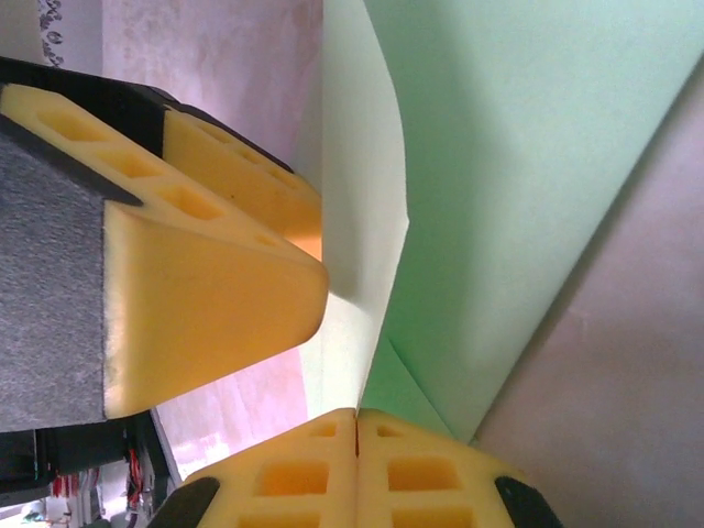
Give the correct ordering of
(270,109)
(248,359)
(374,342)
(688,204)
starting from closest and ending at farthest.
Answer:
1. (688,204)
2. (248,359)
3. (374,342)
4. (270,109)

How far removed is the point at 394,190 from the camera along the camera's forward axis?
96 millimetres

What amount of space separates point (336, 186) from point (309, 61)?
0.044 metres

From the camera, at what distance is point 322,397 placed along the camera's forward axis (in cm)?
13.3

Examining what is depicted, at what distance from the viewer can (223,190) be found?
116 mm

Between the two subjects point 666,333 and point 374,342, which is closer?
point 666,333

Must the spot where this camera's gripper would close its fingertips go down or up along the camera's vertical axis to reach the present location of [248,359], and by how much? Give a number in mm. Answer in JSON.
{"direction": "up", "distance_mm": 19}

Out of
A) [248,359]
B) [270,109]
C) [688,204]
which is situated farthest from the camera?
[270,109]

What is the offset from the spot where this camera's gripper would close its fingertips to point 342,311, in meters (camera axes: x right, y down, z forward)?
(-0.003, -0.024, 0.025)

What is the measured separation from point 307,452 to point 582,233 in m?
0.056

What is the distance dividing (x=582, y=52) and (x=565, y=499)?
7.2 cm

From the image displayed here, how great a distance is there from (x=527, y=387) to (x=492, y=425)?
0.039ft

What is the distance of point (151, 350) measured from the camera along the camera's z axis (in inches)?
2.56

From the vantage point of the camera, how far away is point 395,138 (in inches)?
3.77

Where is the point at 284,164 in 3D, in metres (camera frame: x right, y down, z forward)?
(-0.022, -0.034, 0.139)

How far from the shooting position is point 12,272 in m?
0.062

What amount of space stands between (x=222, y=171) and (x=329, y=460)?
0.079 meters

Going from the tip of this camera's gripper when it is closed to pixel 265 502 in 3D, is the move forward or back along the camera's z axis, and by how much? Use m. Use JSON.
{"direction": "back", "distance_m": 0.035}

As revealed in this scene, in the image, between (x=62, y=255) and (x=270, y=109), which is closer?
(x=62, y=255)

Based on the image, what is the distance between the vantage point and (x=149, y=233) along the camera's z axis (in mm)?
60

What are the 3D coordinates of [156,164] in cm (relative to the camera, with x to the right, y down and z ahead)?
(-3.6, -1.9, 7.9)

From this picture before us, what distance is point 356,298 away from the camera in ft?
0.366

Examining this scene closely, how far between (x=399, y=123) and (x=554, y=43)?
3.5 centimetres

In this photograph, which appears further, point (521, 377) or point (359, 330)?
point (359, 330)

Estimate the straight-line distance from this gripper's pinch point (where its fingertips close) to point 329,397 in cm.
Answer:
3.6

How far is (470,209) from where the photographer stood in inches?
3.31

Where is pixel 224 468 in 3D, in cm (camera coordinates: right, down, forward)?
(-2.0, 3.1, 6.7)
